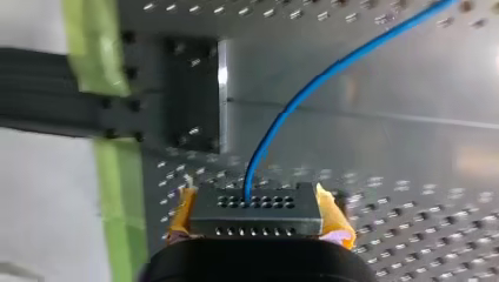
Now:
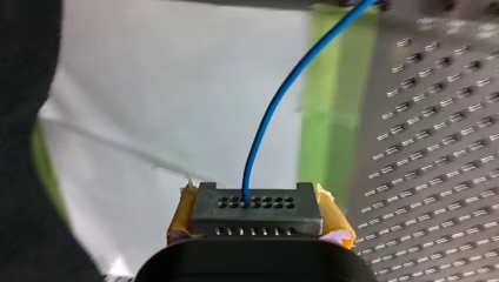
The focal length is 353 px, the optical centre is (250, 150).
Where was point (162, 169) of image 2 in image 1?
[2, 267]
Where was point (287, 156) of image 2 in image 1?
[100, 254]
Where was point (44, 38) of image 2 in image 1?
out of view
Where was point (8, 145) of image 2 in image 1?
out of view
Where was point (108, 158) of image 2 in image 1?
out of view
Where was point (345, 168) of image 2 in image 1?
[145, 262]
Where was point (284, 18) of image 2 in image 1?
[73, 143]
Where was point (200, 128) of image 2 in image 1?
[26, 230]
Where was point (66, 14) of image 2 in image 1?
out of view
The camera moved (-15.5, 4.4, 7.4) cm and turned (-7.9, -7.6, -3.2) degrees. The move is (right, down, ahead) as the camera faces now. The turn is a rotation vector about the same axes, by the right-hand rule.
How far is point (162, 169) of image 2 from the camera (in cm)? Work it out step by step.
Match in image 1: (2, 267)
Lens distortion: small
With the camera's turn undone = (2, 267) rotated by (7.9, 7.6, 3.2) degrees = (68, 197)
Shift in x = 68 - 162 = -94 px
Pixels from centre = 68 - 250 = -182 px
Depth = (focal length × move right - pixels from centre × move ahead) / shift = (353 × (-15.5) - (-182) × 7.4) / (-94) = (-5471.5 - (-1346.8)) / (-94) = -4124.7 / (-94) = 43.9 cm
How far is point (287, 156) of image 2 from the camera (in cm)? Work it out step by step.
Match in image 1: (100, 254)
Lens distortion: small
With the camera's turn undone = (100, 254) rotated by (7.9, 7.6, 3.2) degrees = (152, 193)
Shift in x = 152 - 287 = -135 px
Pixels from centre = 152 - 250 = -98 px
Depth = (focal length × move right - pixels from centre × move ahead) / shift = (353 × (-15.5) - (-98) × 7.4) / (-135) = (-5471.5 - (-725.2)) / (-135) = -4746.3 / (-135) = 35.2 cm
